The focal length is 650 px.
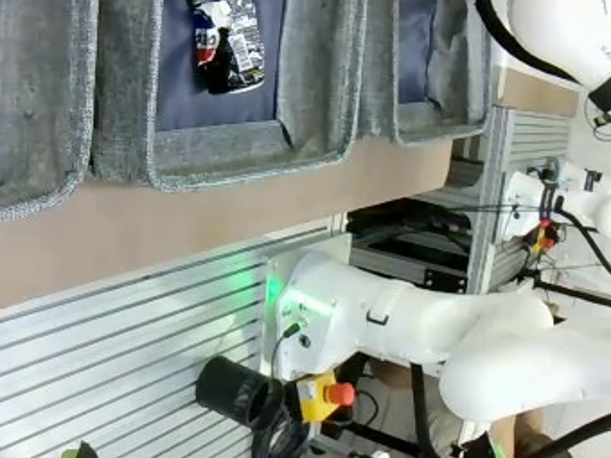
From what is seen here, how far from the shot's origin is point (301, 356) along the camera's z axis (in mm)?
1027

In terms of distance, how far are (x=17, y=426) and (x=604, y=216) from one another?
192.2cm

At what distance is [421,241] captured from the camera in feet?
8.032

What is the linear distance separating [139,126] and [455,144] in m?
1.900

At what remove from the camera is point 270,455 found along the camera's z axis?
42.26 inches

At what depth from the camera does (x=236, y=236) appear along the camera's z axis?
66.3 cm

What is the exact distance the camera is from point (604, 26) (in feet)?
1.861

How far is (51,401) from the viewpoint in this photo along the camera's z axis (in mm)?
676

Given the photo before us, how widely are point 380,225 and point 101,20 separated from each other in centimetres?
211.5

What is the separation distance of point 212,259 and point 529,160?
1.612 m

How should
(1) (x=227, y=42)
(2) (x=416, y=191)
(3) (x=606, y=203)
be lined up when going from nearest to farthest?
(1) (x=227, y=42)
(2) (x=416, y=191)
(3) (x=606, y=203)

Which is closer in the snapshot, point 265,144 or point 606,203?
point 265,144

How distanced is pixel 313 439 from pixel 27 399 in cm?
74.3

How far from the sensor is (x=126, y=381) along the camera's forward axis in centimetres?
77.5

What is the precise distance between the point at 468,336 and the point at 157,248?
0.487 m

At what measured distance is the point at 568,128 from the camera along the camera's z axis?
2724 mm

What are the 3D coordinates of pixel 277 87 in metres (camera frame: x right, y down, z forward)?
(-0.027, -0.145, 0.654)

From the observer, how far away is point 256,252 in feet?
3.102

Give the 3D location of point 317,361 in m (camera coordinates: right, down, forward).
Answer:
(0.020, 0.210, 1.022)

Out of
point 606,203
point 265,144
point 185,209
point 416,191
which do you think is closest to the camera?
point 185,209

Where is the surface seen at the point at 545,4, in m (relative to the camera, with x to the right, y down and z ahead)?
(0.228, -0.214, 0.566)

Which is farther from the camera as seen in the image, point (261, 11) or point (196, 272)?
point (196, 272)

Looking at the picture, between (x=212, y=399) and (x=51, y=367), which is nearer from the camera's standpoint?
(x=51, y=367)
